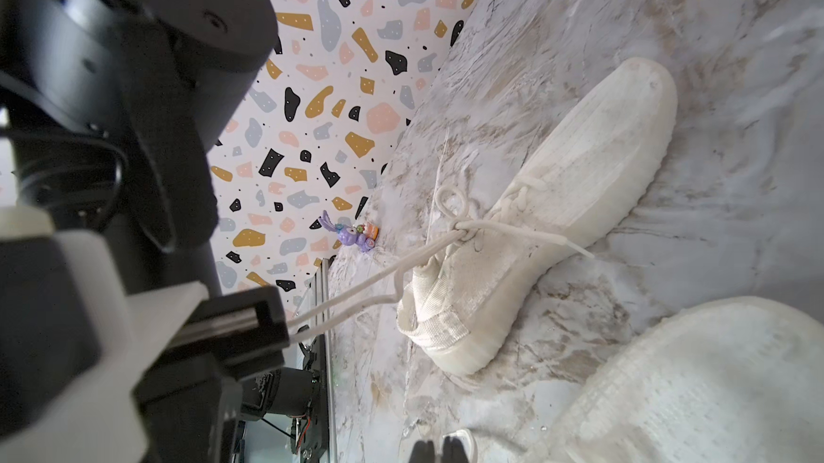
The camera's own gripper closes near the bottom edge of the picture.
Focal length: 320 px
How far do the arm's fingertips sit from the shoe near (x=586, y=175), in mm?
approx 169 millimeters
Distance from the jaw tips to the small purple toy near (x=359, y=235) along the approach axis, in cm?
Around 41.8 centimeters forward.
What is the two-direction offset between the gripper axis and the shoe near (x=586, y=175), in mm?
To line the gripper up with the shoe near (x=586, y=175) in its own frame, it should move 87 millimeters right and 52 millimeters up.
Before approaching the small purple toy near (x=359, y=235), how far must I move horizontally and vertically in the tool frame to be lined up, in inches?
The gripper should go 5.2 inches left and 3.4 inches down.
